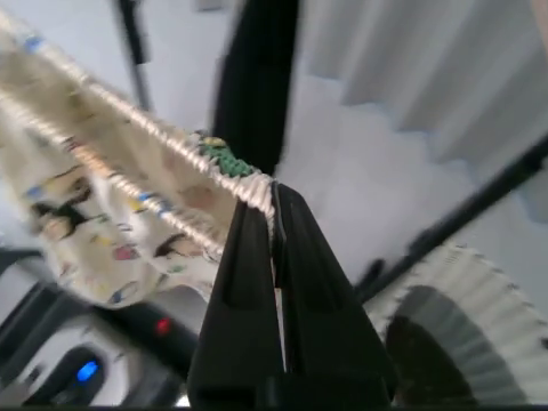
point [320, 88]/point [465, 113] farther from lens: point [320, 88]
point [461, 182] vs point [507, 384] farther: point [461, 182]
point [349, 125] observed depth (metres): 1.37
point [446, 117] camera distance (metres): 1.26
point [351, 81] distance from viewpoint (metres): 1.35
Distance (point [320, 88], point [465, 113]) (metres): 0.51
